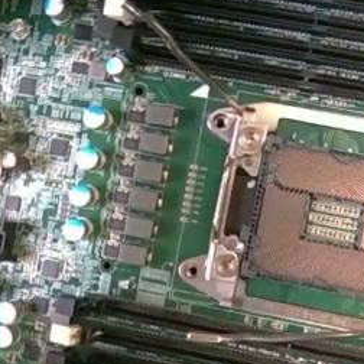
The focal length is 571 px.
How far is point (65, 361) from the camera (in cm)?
20.1
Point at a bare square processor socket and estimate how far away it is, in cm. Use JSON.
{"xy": [328, 218], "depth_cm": 20.8}
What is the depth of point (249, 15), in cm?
20.5
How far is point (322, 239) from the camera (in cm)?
20.8
